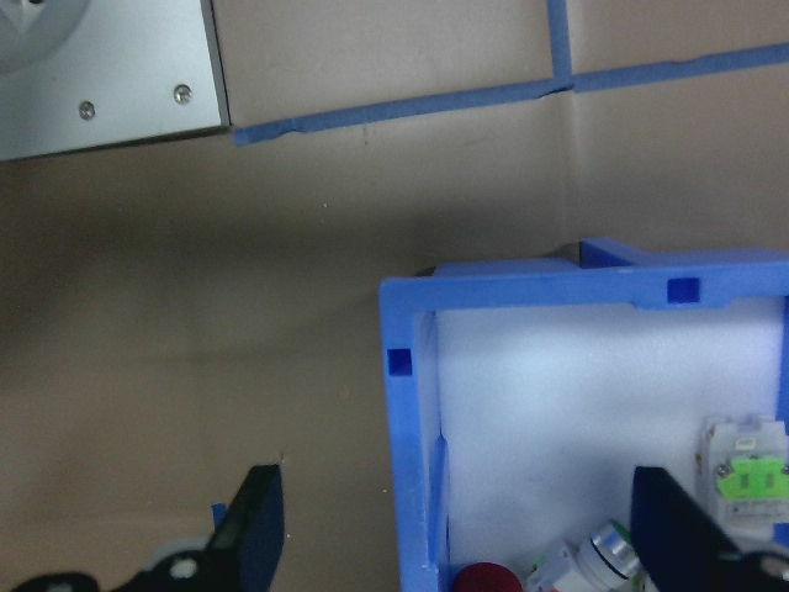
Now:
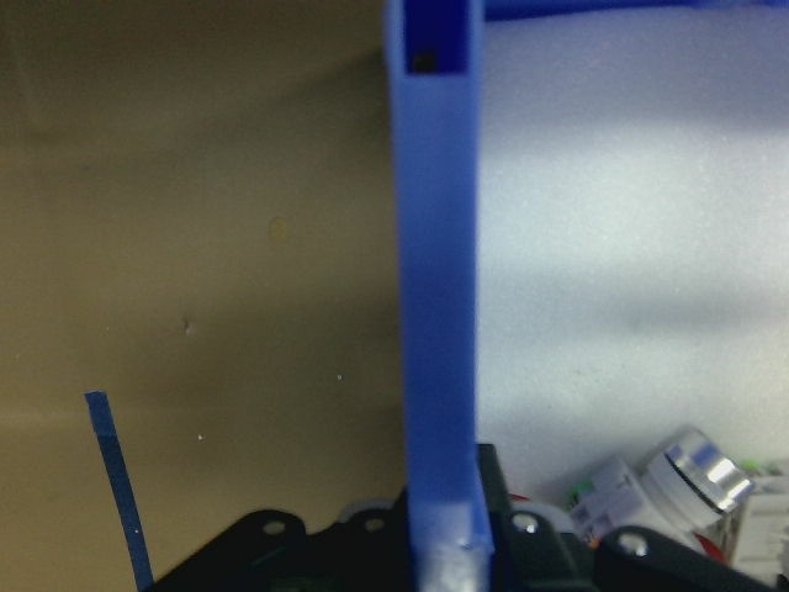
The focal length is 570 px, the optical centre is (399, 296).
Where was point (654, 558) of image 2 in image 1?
on the gripper
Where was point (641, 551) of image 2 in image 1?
on the gripper
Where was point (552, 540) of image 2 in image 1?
on the gripper
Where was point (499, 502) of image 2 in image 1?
on the gripper
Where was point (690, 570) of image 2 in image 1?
on the gripper
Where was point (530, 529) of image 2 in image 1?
on the gripper
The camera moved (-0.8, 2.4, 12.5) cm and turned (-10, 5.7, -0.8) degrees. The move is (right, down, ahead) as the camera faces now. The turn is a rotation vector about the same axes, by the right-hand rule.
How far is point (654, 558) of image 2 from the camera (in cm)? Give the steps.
Match in image 1: it moves with the camera, so can't triangulate
Estimated depth ~ 9.9 cm
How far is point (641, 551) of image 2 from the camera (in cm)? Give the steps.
Match in image 1: it moves with the camera, so can't triangulate
Estimated depth ~ 10.1 cm
